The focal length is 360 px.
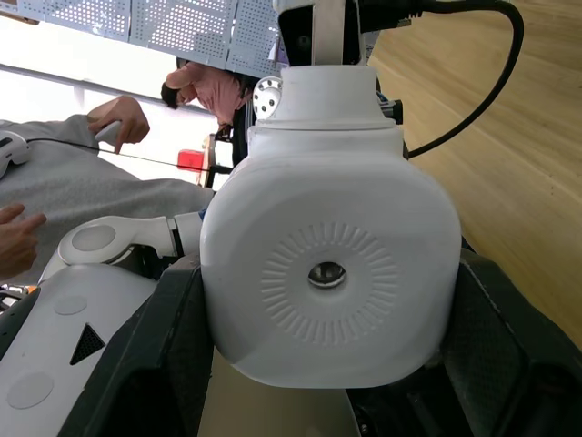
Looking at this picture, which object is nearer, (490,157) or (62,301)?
(62,301)

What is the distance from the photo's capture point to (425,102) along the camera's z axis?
509 millimetres

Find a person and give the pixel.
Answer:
[205, 86]

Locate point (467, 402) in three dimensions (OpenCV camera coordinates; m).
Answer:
(0.037, 0.039, 0.075)

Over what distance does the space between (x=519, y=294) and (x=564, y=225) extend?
297 millimetres

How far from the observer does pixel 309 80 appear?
2.98 inches

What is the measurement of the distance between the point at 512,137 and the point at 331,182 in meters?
0.364

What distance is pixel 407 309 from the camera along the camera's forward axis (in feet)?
0.260

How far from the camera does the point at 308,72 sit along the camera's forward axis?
76 mm

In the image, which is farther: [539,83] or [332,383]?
[539,83]

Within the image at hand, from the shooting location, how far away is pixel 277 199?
72 mm

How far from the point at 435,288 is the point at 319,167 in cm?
3.6

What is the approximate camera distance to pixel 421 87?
1.714 ft

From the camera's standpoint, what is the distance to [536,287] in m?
0.312

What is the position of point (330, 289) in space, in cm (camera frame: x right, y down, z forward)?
(0.9, 1.6, 8.2)

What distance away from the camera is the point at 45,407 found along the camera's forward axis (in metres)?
0.182

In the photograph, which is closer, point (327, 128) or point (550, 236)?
point (327, 128)

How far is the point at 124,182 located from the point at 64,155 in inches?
5.71
